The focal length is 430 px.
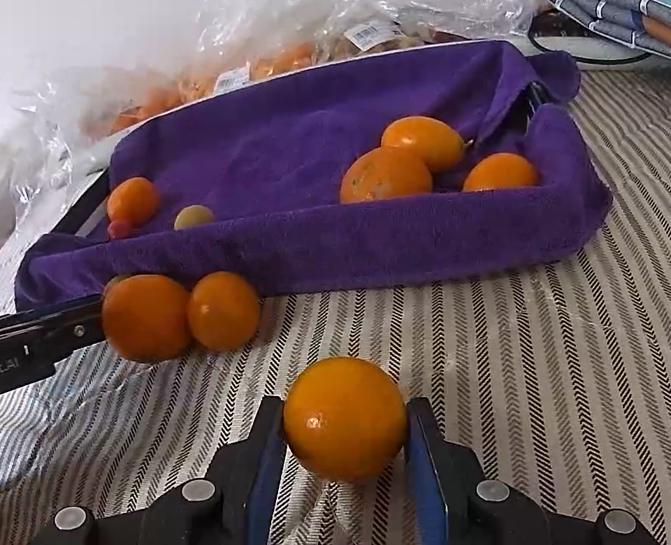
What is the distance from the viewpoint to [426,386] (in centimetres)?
13.9

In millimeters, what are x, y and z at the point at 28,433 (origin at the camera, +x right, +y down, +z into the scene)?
(-168, 84, 178)

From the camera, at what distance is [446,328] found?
0.153m

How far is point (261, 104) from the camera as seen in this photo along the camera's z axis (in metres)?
0.344

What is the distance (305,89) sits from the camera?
33.0 cm

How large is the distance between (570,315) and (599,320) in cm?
1.1

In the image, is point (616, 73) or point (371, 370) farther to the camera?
point (616, 73)

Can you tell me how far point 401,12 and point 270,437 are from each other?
14.38 inches

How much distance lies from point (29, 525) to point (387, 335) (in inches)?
7.39

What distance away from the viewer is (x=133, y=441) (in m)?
0.158

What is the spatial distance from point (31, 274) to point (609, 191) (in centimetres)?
35.0

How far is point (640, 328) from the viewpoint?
12.5 cm

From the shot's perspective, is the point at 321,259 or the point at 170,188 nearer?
the point at 321,259

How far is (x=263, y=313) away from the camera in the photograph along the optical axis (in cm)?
19.0

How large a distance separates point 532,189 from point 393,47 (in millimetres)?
282

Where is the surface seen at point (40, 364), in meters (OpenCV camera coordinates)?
(-0.108, 0.032, 0.128)

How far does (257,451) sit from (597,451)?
0.318 ft

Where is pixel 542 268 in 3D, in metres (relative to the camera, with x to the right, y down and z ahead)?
(0.084, -0.002, 0.161)

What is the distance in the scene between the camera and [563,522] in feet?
0.217

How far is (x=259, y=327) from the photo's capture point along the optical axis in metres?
0.184

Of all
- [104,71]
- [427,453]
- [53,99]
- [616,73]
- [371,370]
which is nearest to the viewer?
[427,453]

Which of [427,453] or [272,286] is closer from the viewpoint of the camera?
[427,453]

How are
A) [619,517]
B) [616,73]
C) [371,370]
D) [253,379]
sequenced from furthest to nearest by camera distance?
[616,73]
[253,379]
[371,370]
[619,517]
